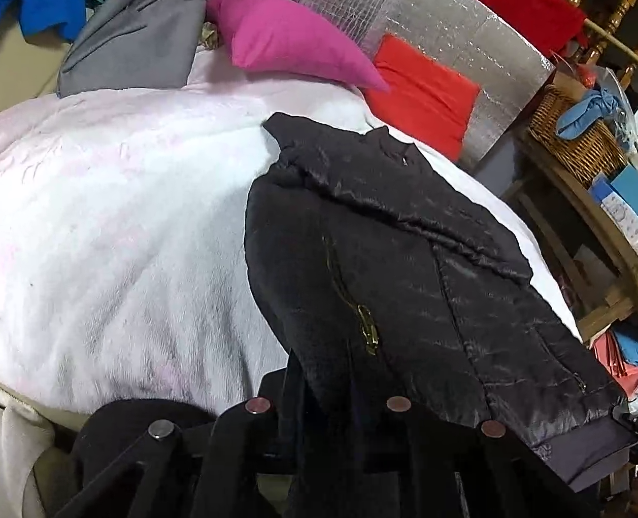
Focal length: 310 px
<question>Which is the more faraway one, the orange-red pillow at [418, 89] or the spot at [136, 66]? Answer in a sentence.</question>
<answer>Comparing the orange-red pillow at [418, 89] with the spot at [136, 66], the object at greater depth is the orange-red pillow at [418, 89].</answer>
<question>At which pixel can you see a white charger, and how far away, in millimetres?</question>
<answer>I don't see the white charger anywhere in the frame.</answer>
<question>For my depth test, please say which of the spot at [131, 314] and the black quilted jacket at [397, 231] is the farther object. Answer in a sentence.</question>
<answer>From the camera's viewpoint, the farther of the spot at [131, 314] and the black quilted jacket at [397, 231] is the black quilted jacket at [397, 231].</answer>
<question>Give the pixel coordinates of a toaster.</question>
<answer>I don't see the toaster anywhere in the frame.</answer>
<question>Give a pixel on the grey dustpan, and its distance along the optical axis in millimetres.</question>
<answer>I can't find the grey dustpan in this picture.</answer>
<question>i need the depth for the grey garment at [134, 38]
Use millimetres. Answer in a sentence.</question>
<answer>The camera is separated from the grey garment at [134, 38] by 390 mm.</answer>
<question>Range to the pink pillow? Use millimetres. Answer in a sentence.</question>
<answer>The distance from the camera to the pink pillow is 459 mm.</answer>
